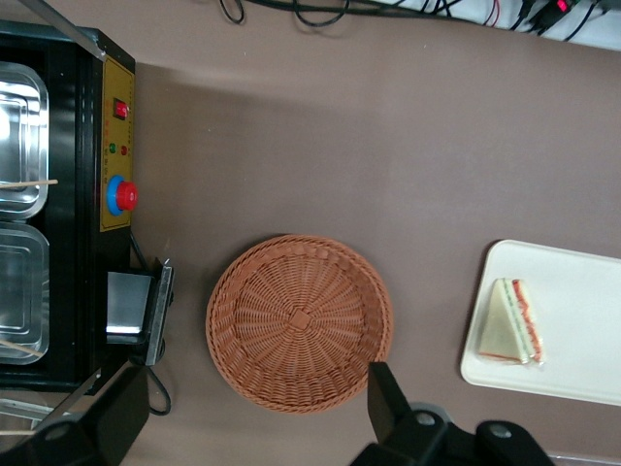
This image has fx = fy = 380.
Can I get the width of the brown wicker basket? 290 millimetres
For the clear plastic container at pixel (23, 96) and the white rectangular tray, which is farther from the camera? the white rectangular tray
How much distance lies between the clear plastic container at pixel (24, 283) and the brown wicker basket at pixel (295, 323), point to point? 392 millimetres
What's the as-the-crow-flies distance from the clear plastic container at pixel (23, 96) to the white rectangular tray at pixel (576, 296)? 897 millimetres
